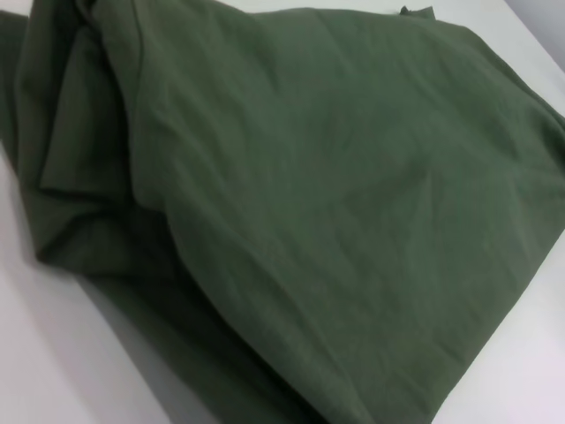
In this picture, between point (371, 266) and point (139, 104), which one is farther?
point (371, 266)

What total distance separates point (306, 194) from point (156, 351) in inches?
4.57

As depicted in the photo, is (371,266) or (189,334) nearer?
(189,334)

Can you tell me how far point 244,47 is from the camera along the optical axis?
0.976ft

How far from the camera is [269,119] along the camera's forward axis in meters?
0.289

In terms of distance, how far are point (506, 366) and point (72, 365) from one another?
0.843ft

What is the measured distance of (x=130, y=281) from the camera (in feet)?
0.718

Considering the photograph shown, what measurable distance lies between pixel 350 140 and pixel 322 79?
43 mm

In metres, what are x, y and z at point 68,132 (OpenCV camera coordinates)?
(-0.082, -0.033, 0.213)

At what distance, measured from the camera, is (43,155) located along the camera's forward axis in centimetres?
21.4

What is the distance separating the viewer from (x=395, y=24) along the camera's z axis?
42.4 centimetres

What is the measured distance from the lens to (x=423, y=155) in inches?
14.45

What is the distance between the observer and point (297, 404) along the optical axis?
0.231 metres

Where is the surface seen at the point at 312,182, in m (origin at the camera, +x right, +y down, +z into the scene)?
(0.020, -0.018, 0.293)

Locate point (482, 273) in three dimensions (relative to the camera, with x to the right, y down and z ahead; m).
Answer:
(0.132, 0.037, 0.348)

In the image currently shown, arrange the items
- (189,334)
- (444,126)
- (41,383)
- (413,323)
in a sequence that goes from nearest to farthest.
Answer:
(41,383)
(189,334)
(413,323)
(444,126)

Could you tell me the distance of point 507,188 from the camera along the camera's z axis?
41.5 cm

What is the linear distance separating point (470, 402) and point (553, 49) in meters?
0.774

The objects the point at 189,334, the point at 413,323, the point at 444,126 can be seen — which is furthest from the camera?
the point at 444,126

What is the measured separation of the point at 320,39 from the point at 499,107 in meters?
0.192

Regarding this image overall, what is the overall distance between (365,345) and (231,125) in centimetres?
12.5

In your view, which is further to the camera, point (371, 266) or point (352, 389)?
point (371, 266)

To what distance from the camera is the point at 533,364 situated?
1.147 ft
